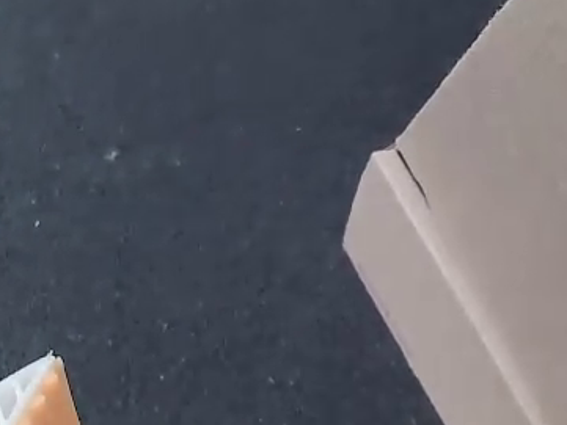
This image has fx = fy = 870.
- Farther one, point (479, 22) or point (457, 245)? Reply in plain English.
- Of point (479, 22) and point (457, 245), the one farther from the camera is point (479, 22).
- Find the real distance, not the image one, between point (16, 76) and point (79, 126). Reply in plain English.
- Measured point to point, point (16, 76) and point (79, 126) are 1.4 inches apart.
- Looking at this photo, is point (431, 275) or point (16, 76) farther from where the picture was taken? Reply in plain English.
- Of point (431, 275) and point (16, 76), the camera is farther from point (16, 76).
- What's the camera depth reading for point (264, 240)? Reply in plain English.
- From the look of it, point (264, 240) is 11.5 inches from the camera.
